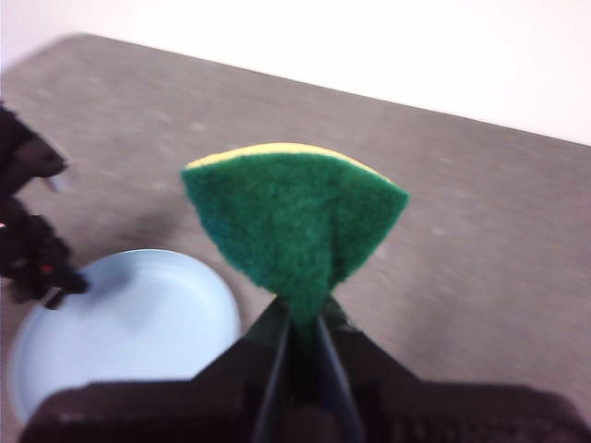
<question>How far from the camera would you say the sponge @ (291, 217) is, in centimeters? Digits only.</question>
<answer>11.2</answer>
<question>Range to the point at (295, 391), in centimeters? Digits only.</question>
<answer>11.2</answer>
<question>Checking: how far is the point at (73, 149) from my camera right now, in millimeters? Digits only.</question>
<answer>633</answer>
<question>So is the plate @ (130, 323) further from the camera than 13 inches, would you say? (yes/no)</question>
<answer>Yes</answer>
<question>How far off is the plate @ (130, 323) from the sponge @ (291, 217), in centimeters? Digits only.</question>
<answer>38.7</answer>
